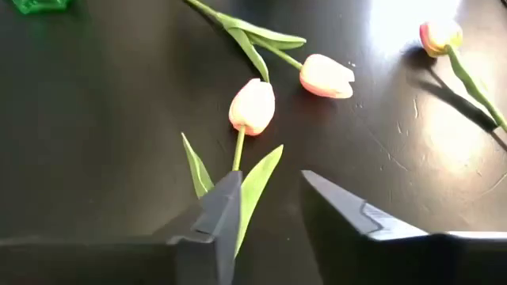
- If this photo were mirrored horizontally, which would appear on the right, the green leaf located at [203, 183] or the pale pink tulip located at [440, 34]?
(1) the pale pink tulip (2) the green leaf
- 2
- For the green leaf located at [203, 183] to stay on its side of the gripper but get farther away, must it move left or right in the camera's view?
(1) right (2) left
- 2
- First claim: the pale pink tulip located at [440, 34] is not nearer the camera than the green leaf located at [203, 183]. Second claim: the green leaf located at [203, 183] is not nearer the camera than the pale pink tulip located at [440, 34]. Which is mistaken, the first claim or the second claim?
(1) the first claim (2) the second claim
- 2
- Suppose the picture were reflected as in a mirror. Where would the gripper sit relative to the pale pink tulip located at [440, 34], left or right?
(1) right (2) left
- 1
